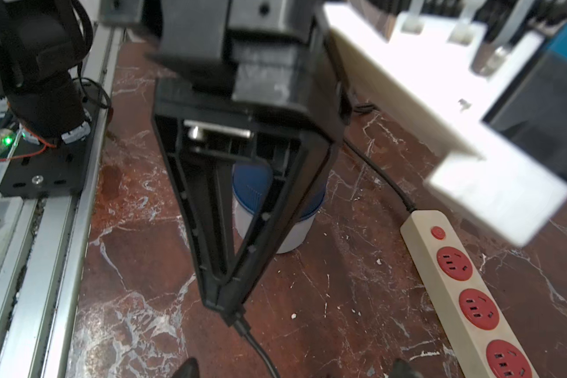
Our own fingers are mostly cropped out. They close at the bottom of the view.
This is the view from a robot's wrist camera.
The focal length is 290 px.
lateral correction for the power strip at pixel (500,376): right
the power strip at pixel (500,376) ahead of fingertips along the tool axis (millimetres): 94
